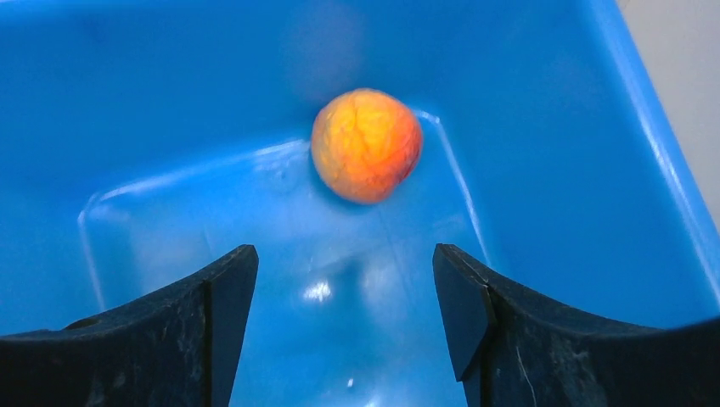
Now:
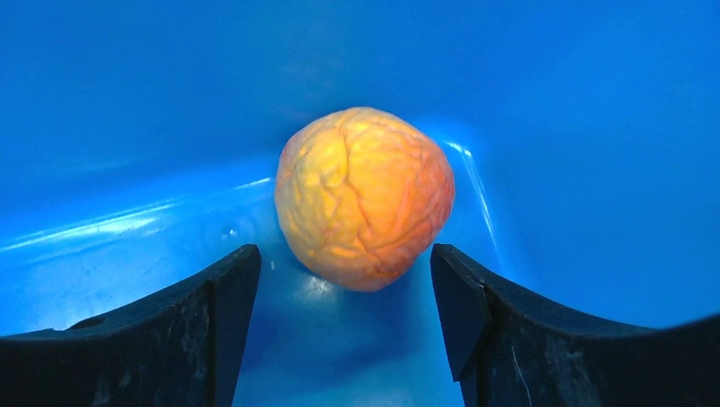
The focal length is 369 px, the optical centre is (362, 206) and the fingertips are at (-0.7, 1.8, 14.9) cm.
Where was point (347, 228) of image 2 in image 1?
[356, 154]
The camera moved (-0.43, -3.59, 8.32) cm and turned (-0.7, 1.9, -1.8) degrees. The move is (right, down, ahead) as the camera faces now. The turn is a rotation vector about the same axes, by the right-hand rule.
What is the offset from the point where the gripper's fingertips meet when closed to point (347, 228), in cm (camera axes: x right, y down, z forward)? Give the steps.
In image 1: (356, 154)
Lens distortion: small
With the camera's turn undone = (356, 154) rotated by (0.7, -1.9, 1.8) degrees = (345, 149)
Shift in y = 149 − 228 = -79 px
Pixels from centre = 149 − 206 = -57 px
Depth = (focal length × move down − pixels from centre × move ahead) ÷ shift = (369 × (-3.59) − (-57) × 8.32) ÷ (-79) = (-1324.71 − (-474.24)) ÷ (-79) = -850.47 ÷ (-79) = 10.8 cm
Right of the camera = (x − centre x) × depth ÷ focal length = (347 − 362) × 10.8 ÷ 369 = -0.4 cm
Down from the camera = (y − centre y) × depth ÷ focal length = (228 − 206) × 10.8 ÷ 369 = 0.6 cm
Offset = (right, down, depth) − fingertips = (-0.4, 0.6, 10.8) − (-0.7, 1.8, 14.9) = (0.3, -1.2, -4.1) cm
Between the fingers? no
